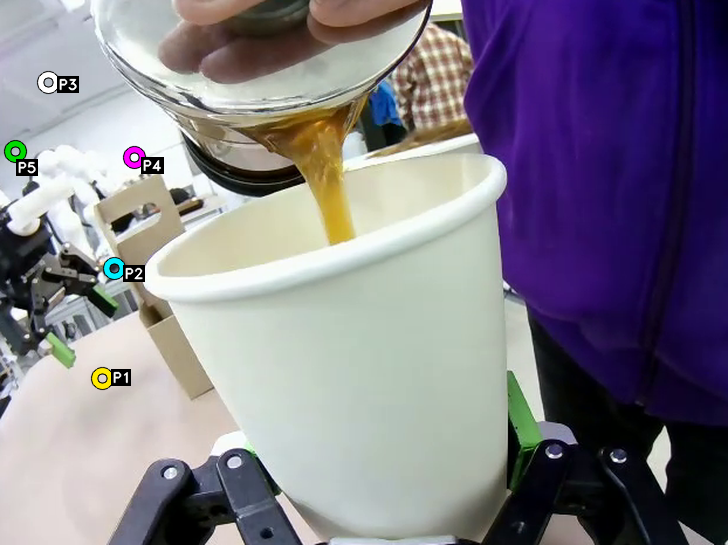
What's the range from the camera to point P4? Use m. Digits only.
5.36

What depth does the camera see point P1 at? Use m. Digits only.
0.52

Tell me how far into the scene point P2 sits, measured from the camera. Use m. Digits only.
2.14

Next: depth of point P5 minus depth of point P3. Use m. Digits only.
1.30

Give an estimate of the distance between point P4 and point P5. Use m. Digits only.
1.97

